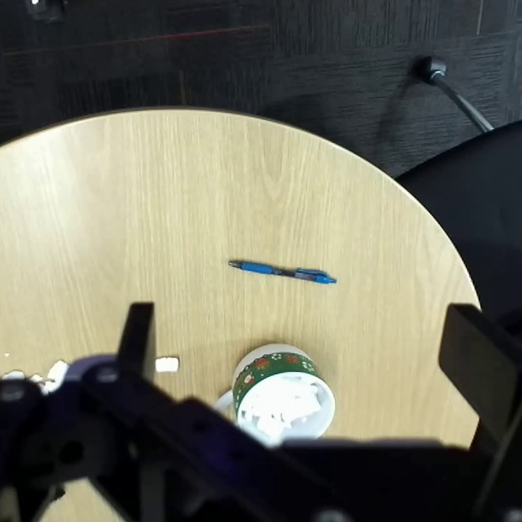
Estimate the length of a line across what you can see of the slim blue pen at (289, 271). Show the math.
Actual size ≈ 14.0 cm
Edges: (229, 262), (336, 279)
Size in the image = sqrt((336 - 229)^2 + (279 - 262)^2) = 108 px
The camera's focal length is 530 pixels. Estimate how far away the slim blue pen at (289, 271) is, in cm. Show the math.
Distance from the camera = focal length * actual size / size in the image = 530 * 14.0 / 108 = 68.7 cm
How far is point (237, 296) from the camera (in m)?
0.68
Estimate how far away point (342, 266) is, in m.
0.68
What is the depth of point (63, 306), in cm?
65.6
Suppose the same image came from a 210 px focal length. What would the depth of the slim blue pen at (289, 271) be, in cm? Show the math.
Distance from the camera = focal length * actual size / size in the image = 210 * 14.0 / 108 = 27.2 cm
